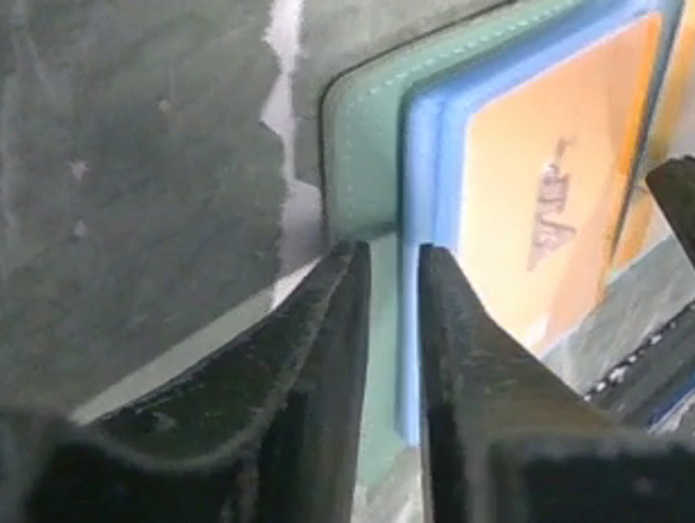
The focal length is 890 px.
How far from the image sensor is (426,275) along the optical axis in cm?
13.6

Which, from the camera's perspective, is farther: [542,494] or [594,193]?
[594,193]

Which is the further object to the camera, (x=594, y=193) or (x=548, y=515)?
(x=594, y=193)

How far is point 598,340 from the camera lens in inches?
10.73

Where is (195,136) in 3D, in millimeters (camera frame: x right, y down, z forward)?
(-21, -17, 123)

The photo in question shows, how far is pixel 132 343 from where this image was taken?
0.452 ft

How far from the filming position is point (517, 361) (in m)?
0.096

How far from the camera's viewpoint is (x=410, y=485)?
0.772 ft

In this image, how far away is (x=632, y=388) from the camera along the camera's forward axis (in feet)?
1.055

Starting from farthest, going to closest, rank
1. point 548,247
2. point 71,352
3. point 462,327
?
1. point 548,247
2. point 71,352
3. point 462,327

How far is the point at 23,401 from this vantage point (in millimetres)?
130

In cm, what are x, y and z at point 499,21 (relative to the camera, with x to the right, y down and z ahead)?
(2.6, -4.1, 14.6)

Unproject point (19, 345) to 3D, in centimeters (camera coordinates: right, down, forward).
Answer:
(-4.3, 1.1, 12.4)

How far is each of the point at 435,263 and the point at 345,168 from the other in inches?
0.82

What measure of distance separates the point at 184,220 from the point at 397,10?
0.148 ft

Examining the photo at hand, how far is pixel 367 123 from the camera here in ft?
0.456

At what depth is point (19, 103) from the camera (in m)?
0.103

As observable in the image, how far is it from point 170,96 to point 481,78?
0.053 meters

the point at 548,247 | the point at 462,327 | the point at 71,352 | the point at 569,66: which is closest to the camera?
the point at 462,327

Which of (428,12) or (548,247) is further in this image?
(548,247)

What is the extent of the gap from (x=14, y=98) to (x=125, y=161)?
0.060 ft

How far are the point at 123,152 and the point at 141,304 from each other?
0.088ft

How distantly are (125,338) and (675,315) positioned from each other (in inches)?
9.26
